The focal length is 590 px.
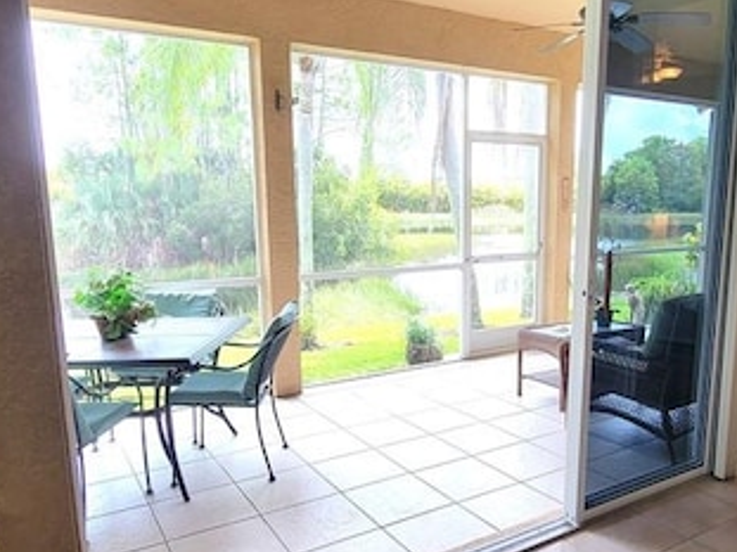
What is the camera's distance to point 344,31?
13.5 feet

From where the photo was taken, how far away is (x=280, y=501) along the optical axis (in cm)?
269

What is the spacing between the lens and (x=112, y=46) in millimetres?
3637

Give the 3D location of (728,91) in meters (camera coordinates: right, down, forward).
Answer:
(1.58, -0.80, 2.45)

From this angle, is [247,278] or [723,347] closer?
[723,347]

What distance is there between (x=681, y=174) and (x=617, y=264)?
52cm

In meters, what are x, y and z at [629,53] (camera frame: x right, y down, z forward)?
(1.06, -0.89, 2.29)

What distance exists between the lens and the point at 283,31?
390cm

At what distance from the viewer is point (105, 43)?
3.62 meters

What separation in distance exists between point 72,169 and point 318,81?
168 centimetres

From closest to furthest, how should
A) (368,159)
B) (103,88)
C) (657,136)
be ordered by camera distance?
1. (657,136)
2. (103,88)
3. (368,159)

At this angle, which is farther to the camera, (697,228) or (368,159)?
(368,159)

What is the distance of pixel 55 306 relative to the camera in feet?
4.61

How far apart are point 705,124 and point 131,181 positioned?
3176 millimetres

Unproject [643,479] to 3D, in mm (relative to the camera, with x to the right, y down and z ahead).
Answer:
(1272, 934, 2557)

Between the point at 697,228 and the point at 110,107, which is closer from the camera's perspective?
the point at 697,228

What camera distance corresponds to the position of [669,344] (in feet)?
8.75

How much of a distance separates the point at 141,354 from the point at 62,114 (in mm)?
1736

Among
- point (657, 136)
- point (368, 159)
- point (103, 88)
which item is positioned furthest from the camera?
point (368, 159)

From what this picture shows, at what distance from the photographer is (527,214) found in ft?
17.4

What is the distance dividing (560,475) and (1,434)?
235 centimetres

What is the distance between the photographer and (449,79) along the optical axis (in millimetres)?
4729

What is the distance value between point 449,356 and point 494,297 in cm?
68
